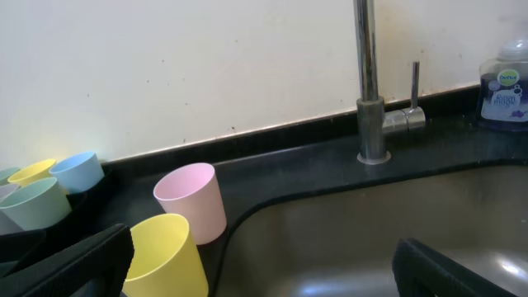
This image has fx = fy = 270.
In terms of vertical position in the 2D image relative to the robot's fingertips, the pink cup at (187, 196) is further up.
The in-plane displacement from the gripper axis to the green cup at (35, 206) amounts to 32.9 cm left and 17.5 cm down.
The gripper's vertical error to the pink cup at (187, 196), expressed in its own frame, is 10.5 cm down.
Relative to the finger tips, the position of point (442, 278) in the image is lower.
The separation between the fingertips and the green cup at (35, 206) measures 43.5 cm.
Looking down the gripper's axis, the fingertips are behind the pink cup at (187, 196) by 16.2 cm.
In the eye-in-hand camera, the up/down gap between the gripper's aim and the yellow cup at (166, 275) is 11.0 cm down.
